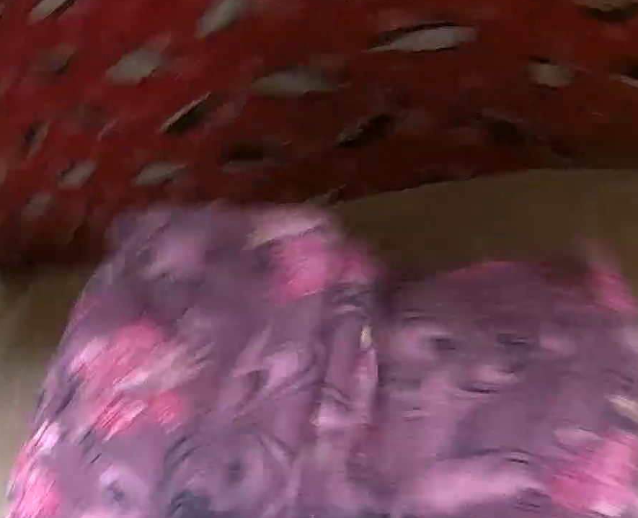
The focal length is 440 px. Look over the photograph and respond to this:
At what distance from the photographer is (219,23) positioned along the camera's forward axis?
0.24 metres

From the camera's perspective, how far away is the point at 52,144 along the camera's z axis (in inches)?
12.78

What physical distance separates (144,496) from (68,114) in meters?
0.30

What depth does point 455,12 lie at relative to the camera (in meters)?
0.21

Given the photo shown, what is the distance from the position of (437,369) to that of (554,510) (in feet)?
0.20

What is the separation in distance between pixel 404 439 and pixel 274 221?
0.303ft

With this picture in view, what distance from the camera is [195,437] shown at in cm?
12.3

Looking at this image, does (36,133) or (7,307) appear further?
(7,307)

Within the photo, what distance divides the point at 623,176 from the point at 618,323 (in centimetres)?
12.3

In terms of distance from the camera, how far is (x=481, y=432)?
0.12 metres

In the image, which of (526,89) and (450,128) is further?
(450,128)

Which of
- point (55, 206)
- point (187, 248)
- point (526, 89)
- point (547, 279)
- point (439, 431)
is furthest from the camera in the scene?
point (55, 206)

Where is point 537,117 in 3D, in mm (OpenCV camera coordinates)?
(134, -94, 240)

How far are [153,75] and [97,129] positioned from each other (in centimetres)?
7.6

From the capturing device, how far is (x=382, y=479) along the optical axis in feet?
0.39

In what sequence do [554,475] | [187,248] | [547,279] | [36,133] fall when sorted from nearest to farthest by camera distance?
1. [554,475]
2. [547,279]
3. [187,248]
4. [36,133]

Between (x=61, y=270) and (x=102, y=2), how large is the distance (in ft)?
0.97

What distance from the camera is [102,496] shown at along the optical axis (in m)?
0.12

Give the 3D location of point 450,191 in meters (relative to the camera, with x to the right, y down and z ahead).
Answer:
(0.073, -0.039, 0.237)

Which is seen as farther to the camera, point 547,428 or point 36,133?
point 36,133

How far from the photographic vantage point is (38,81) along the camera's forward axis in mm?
277

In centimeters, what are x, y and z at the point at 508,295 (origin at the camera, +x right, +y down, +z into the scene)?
(6.8, 1.0, 14.8)

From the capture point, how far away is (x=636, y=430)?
9.6 cm
